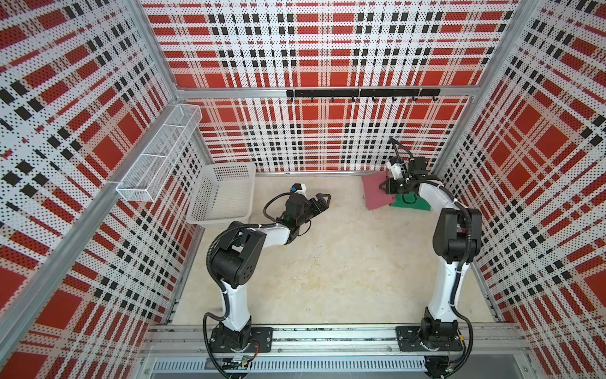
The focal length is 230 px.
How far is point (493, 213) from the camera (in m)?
0.87
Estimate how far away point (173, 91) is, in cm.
88.8
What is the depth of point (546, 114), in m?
0.67
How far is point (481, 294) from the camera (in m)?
0.85
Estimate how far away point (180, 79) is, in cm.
88.7
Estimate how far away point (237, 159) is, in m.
1.21
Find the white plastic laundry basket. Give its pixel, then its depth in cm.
(223, 192), 115.9 cm
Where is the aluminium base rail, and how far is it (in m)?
(195, 339), 0.764 m
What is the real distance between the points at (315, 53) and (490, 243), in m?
0.97
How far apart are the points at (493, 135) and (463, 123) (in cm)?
15.9
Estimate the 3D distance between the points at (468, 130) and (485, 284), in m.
0.65
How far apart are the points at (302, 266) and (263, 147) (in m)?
0.61
